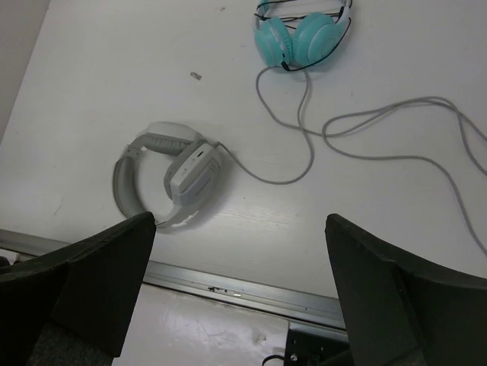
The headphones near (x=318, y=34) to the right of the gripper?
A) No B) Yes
B
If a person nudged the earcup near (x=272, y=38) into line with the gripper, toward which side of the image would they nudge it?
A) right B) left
B
